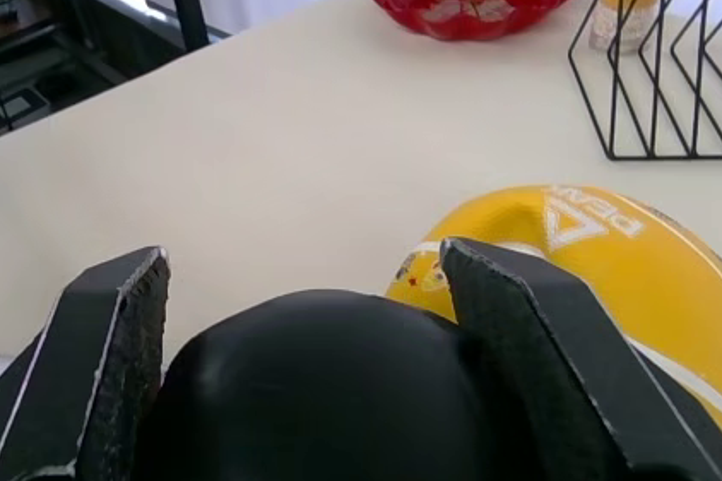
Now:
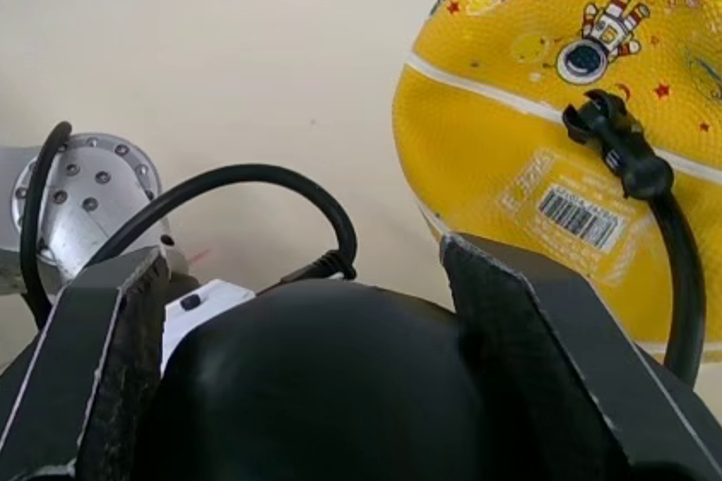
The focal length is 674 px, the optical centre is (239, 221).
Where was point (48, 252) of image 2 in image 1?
hidden
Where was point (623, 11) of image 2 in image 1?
hidden
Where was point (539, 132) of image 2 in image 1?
hidden
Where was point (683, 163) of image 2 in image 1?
hidden
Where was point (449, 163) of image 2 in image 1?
hidden
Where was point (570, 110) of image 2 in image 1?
hidden
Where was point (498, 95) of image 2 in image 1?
hidden
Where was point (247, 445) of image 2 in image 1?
on the gripper
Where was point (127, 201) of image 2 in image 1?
hidden
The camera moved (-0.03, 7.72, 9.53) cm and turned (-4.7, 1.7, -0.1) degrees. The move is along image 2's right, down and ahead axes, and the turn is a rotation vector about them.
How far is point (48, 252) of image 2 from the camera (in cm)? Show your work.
Same point in image 1: hidden, so can't triangulate
Estimated depth ~ 25.1 cm
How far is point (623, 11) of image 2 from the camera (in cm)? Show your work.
Same point in image 1: hidden, so can't triangulate
Estimated depth ~ 23.4 cm
